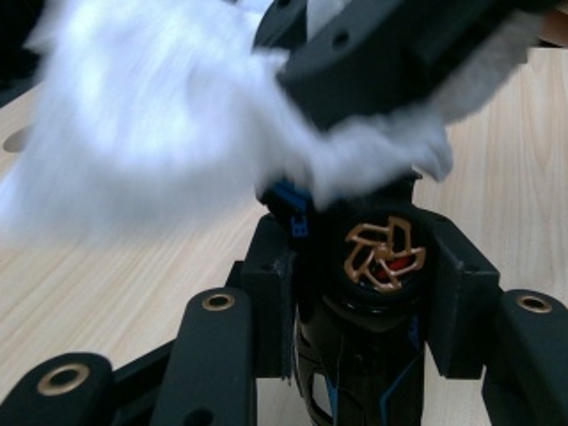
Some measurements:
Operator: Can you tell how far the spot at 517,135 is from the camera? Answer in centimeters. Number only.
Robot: 28.7
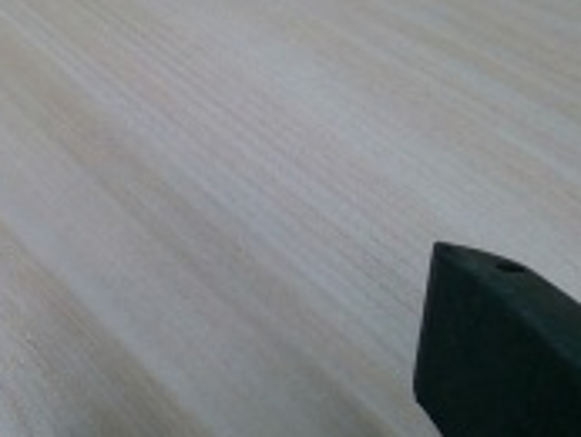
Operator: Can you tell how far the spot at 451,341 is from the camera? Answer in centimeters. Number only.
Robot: 9.4
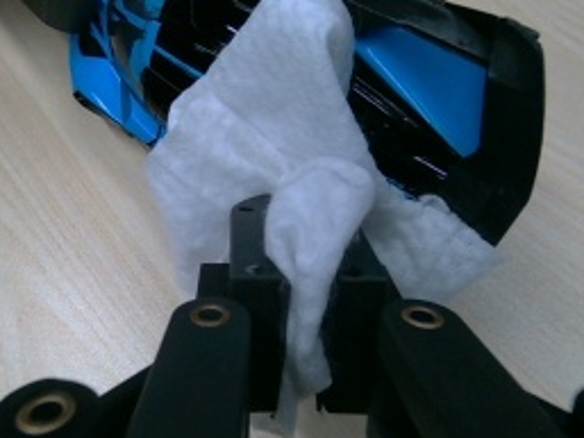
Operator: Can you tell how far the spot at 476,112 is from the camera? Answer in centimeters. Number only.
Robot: 9.3
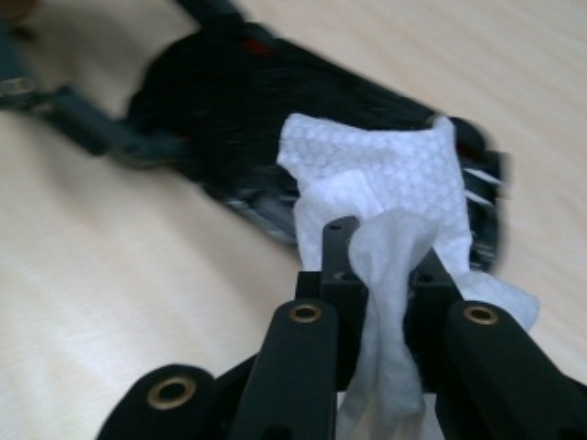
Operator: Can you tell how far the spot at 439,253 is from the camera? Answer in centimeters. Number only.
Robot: 8.6
